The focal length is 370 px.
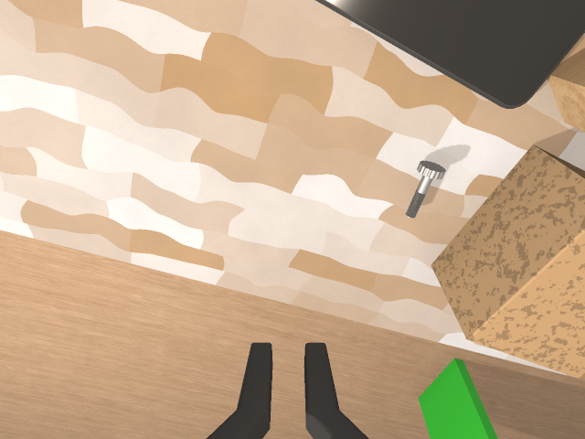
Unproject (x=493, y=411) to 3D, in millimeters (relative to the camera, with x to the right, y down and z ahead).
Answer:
(791, 755, 1444)

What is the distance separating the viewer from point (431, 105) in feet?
0.621

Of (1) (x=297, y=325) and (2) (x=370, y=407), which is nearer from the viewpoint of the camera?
(1) (x=297, y=325)

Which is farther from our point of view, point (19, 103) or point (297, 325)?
point (297, 325)

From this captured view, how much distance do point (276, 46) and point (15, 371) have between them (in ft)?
5.457

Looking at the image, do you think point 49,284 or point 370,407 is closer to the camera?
point 49,284

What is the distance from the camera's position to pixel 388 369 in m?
1.312

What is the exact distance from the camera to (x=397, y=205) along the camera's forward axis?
22.1cm

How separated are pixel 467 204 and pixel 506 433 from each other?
177.4 centimetres

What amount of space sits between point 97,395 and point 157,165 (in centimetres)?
155.3

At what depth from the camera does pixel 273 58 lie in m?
0.178

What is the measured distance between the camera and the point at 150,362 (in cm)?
130.3

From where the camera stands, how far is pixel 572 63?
0.561ft

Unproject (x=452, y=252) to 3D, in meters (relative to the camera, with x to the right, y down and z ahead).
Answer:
(0.100, 0.021, 0.228)

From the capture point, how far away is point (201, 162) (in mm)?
207

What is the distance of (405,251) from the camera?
0.240m

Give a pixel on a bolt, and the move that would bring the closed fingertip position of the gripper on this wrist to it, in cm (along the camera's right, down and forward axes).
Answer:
(428, 174), offset (7.3, -6.2, 9.4)

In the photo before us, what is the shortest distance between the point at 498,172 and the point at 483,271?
0.188 feet
